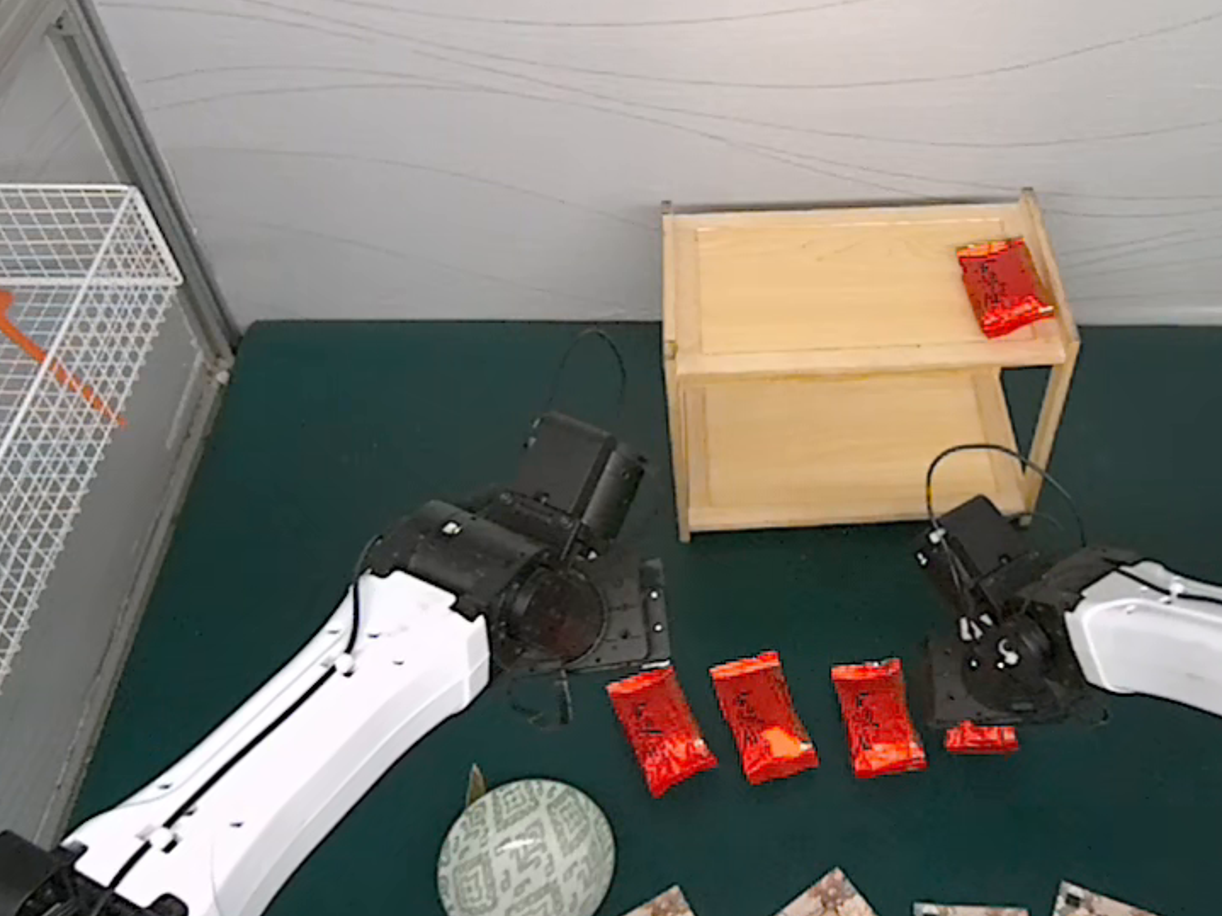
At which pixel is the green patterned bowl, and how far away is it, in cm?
(524, 867), 88.3 cm
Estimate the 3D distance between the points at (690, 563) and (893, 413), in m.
0.234
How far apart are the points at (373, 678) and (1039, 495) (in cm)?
66.7
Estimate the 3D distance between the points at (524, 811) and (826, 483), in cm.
38.7
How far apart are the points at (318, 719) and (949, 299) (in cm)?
60.8
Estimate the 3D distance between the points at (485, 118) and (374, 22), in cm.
11.5
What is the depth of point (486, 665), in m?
0.572
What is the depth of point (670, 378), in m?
0.920
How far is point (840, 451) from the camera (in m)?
1.122
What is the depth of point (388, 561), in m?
0.568
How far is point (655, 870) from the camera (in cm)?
89.1
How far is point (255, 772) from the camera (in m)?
0.481
